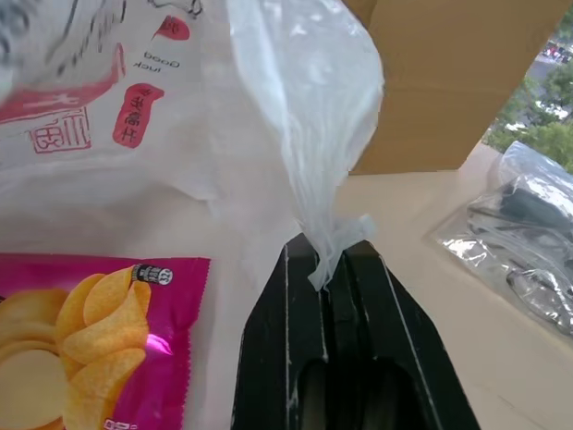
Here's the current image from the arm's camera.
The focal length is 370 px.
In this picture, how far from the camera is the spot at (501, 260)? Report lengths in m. ~0.280 metres
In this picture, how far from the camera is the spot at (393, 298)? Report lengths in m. ~0.064 metres
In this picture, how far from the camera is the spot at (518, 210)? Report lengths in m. ~0.317 metres
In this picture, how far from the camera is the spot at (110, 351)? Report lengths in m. ~0.152 metres
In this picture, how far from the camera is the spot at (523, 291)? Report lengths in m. ~0.269 metres
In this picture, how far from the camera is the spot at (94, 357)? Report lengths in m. ~0.150 metres
